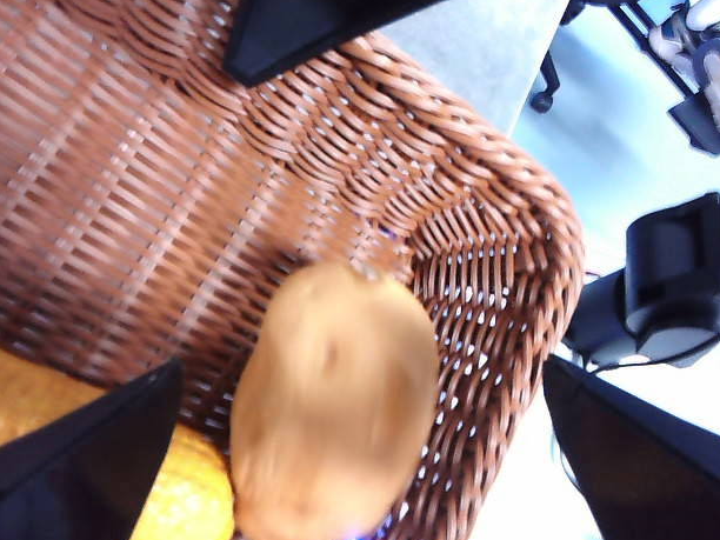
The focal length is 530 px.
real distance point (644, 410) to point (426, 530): 13.4 cm
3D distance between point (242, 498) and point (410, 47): 35.8 cm
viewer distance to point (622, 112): 154.3 cm
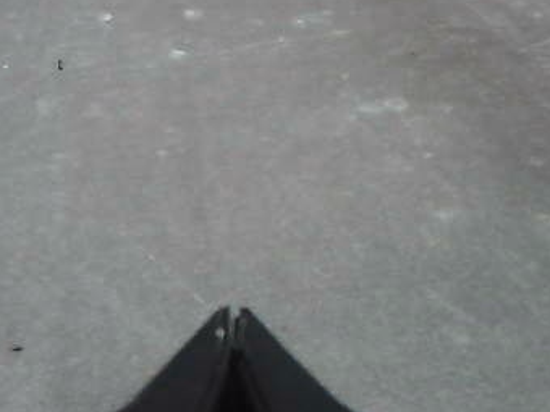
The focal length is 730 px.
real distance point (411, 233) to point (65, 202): 16.1 cm
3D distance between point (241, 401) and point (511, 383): 18.7 cm
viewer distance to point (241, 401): 10.8 cm
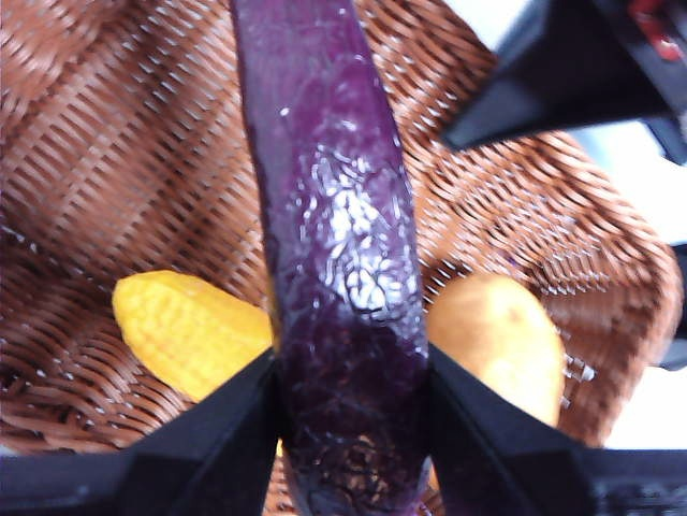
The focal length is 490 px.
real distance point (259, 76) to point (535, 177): 16.9 cm
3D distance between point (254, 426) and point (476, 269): 18.9 cm
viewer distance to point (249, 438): 8.6 cm
